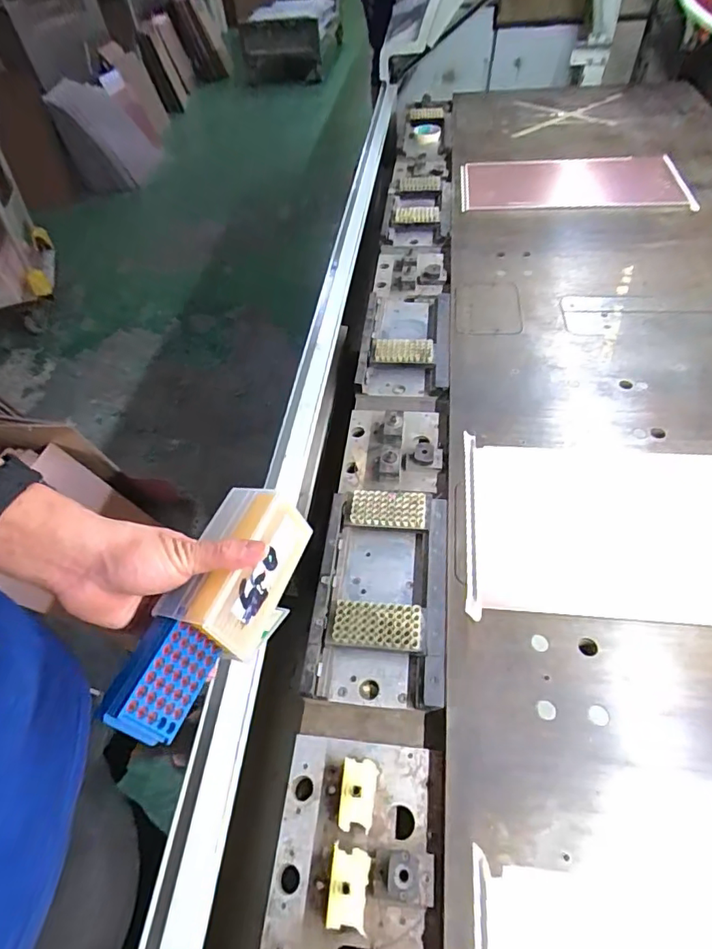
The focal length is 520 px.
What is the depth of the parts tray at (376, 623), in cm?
60.7
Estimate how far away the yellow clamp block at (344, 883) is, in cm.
47.3
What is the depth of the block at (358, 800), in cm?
51.7
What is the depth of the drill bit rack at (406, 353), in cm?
91.1
